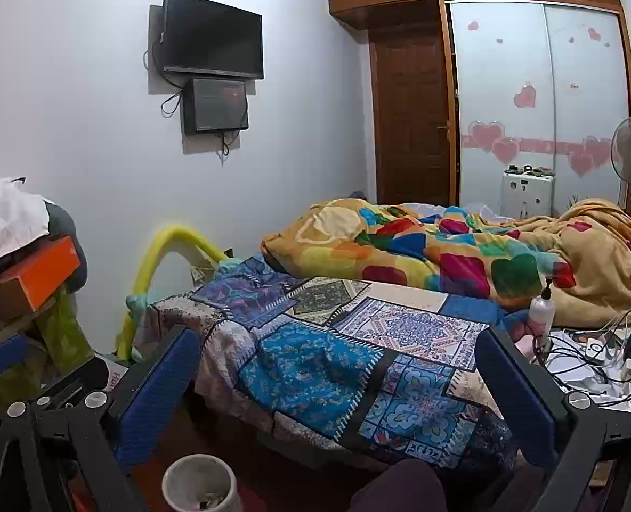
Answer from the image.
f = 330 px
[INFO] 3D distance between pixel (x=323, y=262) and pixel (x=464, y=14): 2.33 metres.
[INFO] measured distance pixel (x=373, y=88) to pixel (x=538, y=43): 1.76 metres.
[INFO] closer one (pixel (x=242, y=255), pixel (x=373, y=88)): Pixel (x=242, y=255).
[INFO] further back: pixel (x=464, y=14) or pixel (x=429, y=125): Pixel (x=429, y=125).
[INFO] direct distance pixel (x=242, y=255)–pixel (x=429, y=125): 2.18 metres.
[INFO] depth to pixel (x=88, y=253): 1.14 metres.
